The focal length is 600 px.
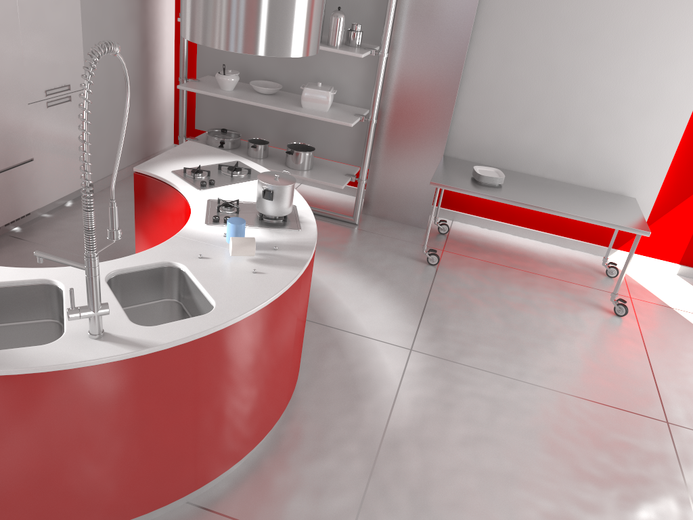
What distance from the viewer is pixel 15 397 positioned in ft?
6.02

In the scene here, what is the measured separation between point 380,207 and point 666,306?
2427 mm

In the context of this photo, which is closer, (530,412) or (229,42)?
(229,42)

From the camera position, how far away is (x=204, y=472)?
243 cm

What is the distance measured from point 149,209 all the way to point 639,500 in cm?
293

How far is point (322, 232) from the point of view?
4948 mm

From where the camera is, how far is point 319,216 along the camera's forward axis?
5.22 m

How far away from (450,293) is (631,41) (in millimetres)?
2234

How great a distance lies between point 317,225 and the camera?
5.06m

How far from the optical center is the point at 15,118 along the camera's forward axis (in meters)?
3.97

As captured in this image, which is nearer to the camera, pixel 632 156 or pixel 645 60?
pixel 645 60

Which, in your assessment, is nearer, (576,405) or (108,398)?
(108,398)

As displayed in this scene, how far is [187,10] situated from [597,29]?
10.3 feet

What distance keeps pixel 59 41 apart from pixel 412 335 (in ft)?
10.4

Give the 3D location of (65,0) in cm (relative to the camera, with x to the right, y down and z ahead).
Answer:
(-193, -179, 414)

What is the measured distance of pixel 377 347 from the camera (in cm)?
365

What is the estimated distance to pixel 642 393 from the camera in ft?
11.9

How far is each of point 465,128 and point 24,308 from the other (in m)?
3.66

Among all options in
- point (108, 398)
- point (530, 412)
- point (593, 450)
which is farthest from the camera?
point (530, 412)

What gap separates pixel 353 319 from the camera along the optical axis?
3.88 meters

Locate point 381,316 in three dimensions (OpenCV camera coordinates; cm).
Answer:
(23, 37, 396)

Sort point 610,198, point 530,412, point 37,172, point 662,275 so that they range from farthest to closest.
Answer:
1. point 662,275
2. point 610,198
3. point 37,172
4. point 530,412

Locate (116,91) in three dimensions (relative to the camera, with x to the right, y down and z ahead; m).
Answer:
(-1.89, -1.39, 4.94)
